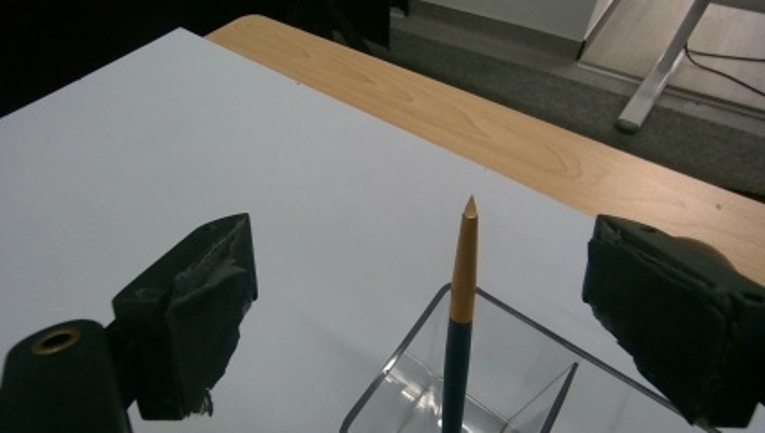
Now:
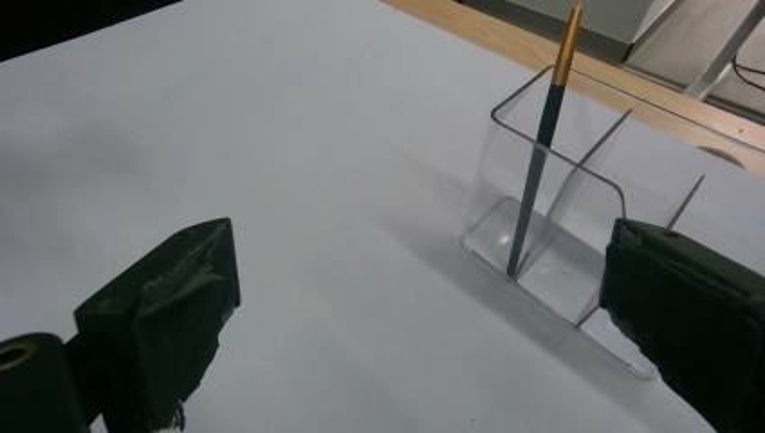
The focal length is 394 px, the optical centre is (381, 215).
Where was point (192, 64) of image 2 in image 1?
[37, 198]
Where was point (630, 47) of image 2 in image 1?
[583, 45]
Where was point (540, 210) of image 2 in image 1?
out of view
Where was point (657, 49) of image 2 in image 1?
[610, 42]
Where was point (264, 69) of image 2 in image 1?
[129, 196]
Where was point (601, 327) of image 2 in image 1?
out of view
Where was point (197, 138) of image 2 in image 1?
[26, 324]
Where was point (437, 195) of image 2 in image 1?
[343, 387]
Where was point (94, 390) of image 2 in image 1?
on the gripper
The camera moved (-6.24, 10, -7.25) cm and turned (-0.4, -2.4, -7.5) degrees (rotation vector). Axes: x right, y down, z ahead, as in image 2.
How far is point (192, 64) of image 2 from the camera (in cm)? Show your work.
Same point in image 1: (37, 198)
Lens distortion: small
With the camera's turn undone = (37, 198) rotated by (0.4, 2.4, 7.5) degrees = (70, 154)
Shift in x = 70 - 192 = -122 px
Pixels from centre = 70 - 381 = -311 px
Depth = (focal length * move right - pixels from centre * move ahead) / shift = (394 * (-6.24) - (-311) * (-7.25)) / (-122) = (-2458.56 - 2254.75) / (-122) = -4713.31 / (-122) = 38.6 cm
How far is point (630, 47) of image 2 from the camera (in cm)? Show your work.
Same point in image 1: (583, 45)
Lens distortion: small
With the camera's turn undone = (583, 45) rotated by (0.4, 2.4, 7.5) degrees = (626, 67)
Shift in y = 67 - 47 = 20 px
Pixels from centre = 67 - 215 = -148 px
Depth = (focal length * move down - pixels from centre * move ahead) / shift = (394 * 10 - (-148) * (-7.25)) / 20 = (3940 - 1073) / 20 = 2867 / 20 = 143.3 cm
